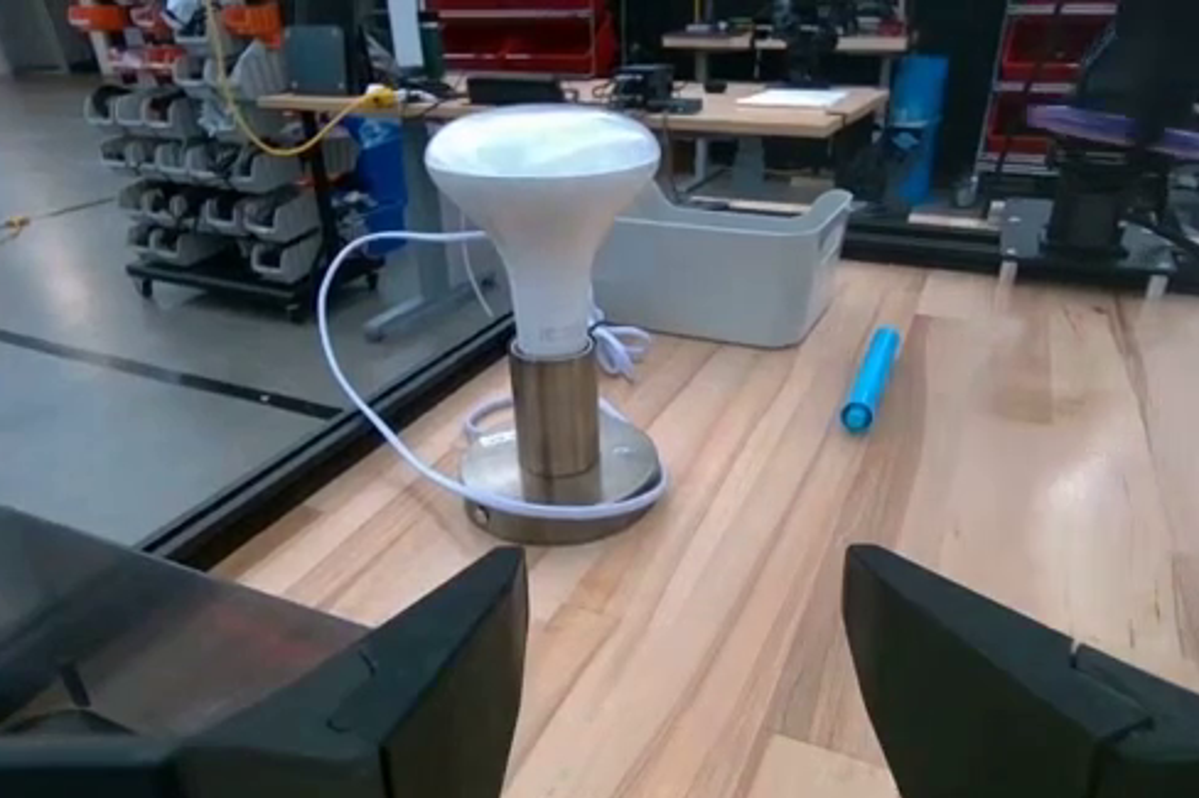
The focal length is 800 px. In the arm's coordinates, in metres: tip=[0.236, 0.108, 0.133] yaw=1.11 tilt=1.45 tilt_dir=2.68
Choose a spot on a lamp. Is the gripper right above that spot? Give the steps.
Lamp: at (541, 170)
Going straight down, the gripper lands: below the picture
Gap right in the picture ≈ -0.039 m
Gap up in the picture ≈ 0.217 m
Picture right, in the arm's axes = (cos(yaw), sin(yaw)) = (cos(1.11), sin(1.11)) = (0.445, 0.896)
Picture up, in the arm's axes = (-sin(yaw), cos(yaw)) = (-0.896, 0.445)
Move = gap right · picture right + gap up · picture up = -0.039 · (0.445, 0.896) + 0.217 · (-0.896, 0.445) = (-0.212, 0.062) m
Target = tip + move = (0.236, 0.108) + (-0.212, 0.062) = (0.024, 0.170) m
Distance to move = √((-0.212)² + 0.062²) = 0.221 m
Lined up (within 0.02 m)? 0.221 ≥ 0.02, so no
